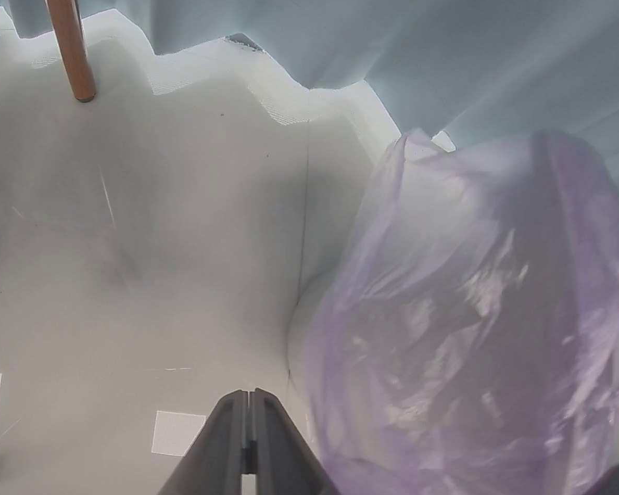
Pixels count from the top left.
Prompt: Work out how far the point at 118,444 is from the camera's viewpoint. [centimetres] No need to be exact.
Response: ~15 centimetres

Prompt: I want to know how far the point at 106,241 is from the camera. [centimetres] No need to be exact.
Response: ~20 centimetres

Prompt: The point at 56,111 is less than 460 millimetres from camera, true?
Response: yes

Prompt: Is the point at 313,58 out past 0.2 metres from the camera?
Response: yes

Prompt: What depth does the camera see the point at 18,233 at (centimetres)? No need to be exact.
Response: ~15 centimetres

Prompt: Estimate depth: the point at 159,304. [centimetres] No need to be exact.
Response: ~21 centimetres

